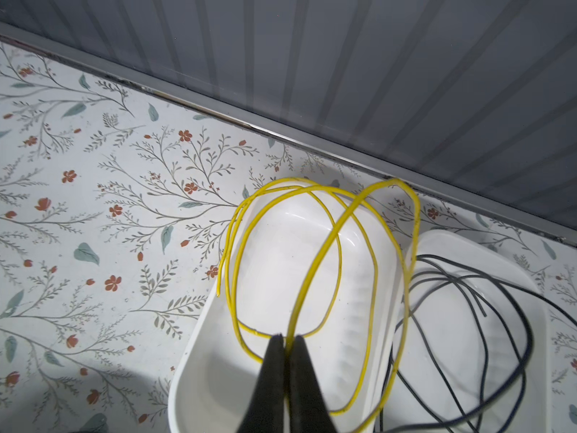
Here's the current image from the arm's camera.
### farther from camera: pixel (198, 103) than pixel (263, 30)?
yes

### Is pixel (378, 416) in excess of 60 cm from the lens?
no

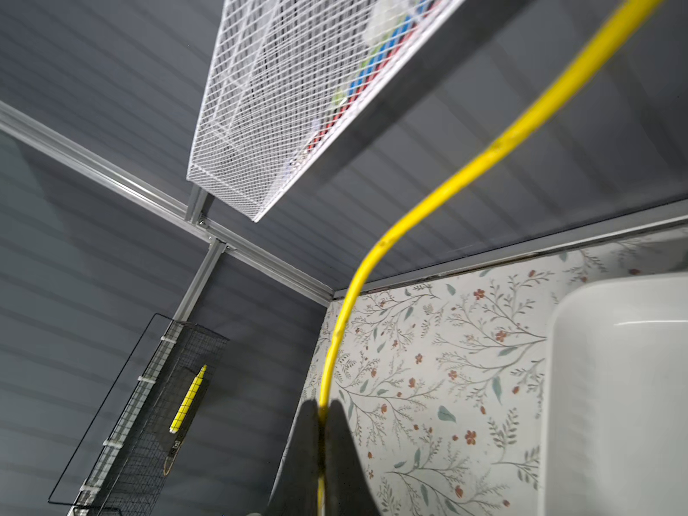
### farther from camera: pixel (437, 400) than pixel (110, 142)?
no

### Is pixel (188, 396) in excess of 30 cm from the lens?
yes

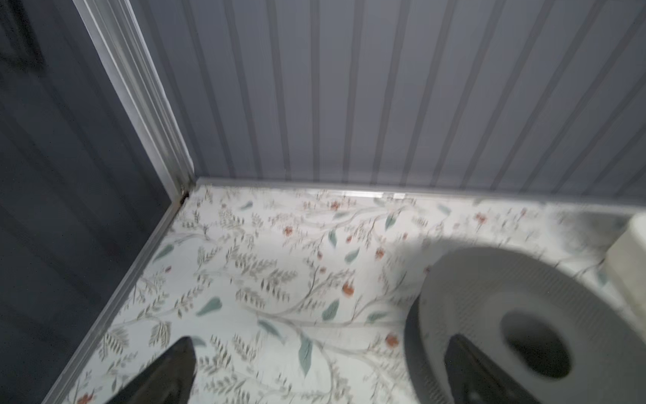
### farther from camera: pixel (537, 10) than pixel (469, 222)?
no

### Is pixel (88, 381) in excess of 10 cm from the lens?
yes

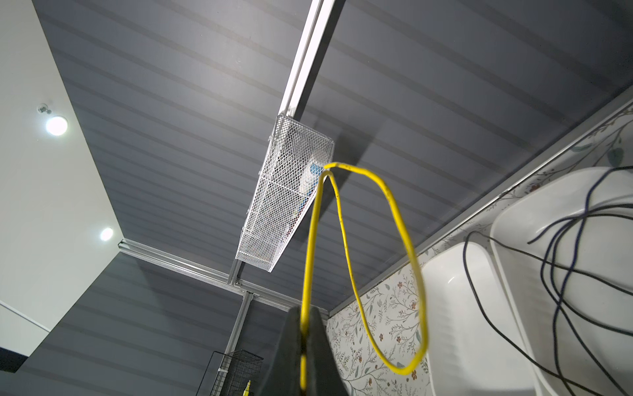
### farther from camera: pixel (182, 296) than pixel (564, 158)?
yes

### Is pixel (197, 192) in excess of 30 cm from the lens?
yes

